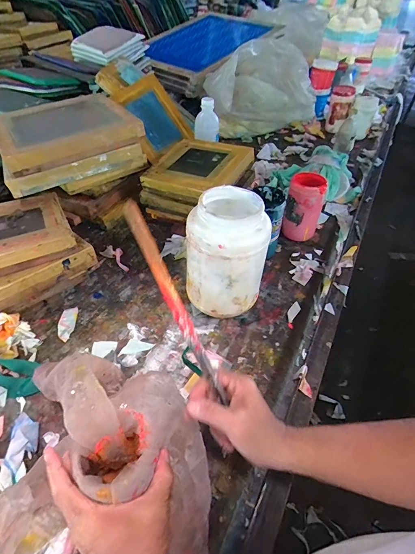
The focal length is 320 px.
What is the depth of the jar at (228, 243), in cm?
64.4
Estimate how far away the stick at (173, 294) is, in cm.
40.2
